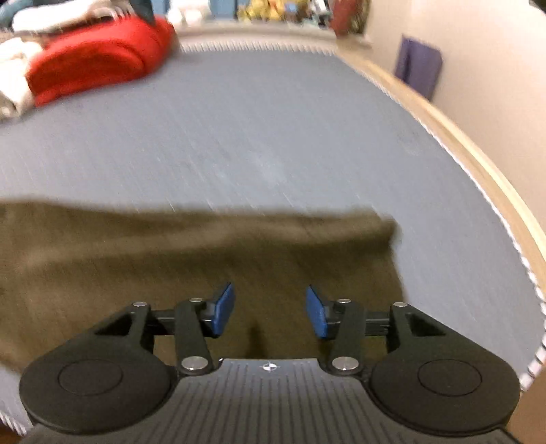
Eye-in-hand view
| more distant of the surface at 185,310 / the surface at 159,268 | surface at 159,268 |
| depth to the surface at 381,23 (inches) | 36.6 |
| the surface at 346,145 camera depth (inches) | 17.1 |
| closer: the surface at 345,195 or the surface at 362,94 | surface at 345,195 |
